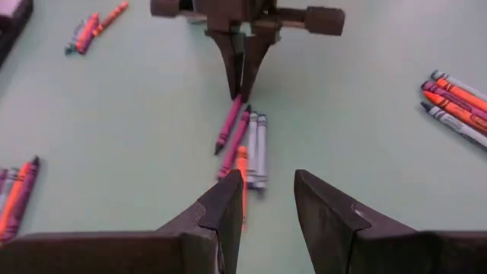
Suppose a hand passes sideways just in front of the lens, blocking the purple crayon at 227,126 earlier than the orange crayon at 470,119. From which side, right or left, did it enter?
Left.
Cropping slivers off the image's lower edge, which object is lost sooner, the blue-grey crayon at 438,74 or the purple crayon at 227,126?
The purple crayon.
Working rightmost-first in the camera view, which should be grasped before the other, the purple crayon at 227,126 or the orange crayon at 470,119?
The orange crayon.
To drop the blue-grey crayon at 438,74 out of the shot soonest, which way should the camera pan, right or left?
Left.
